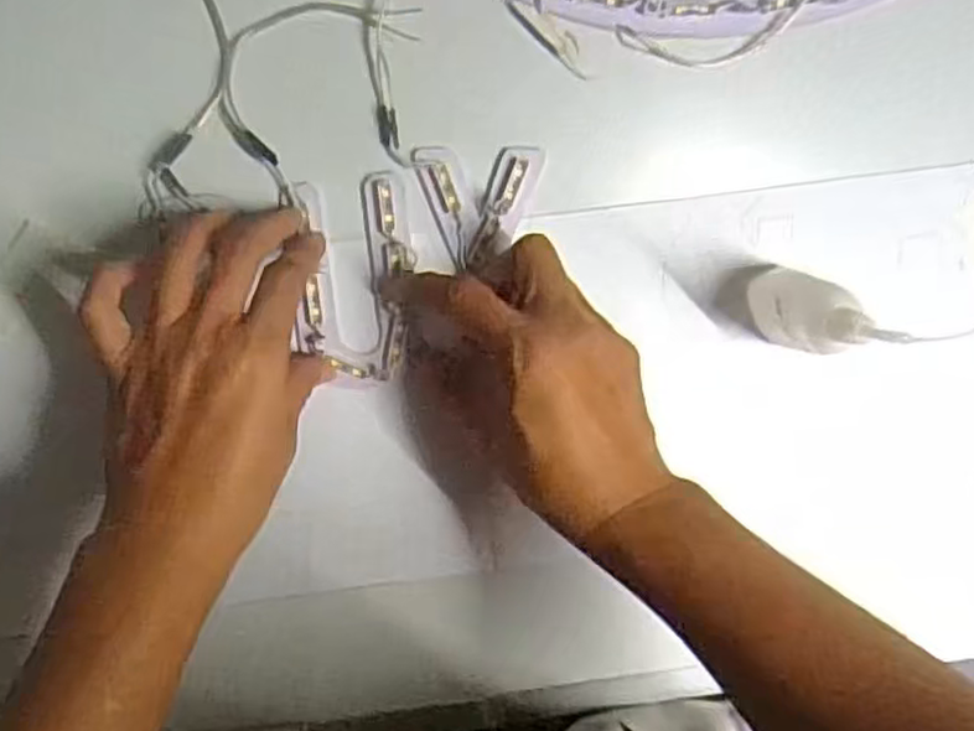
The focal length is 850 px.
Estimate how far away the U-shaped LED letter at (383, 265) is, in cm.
44.4
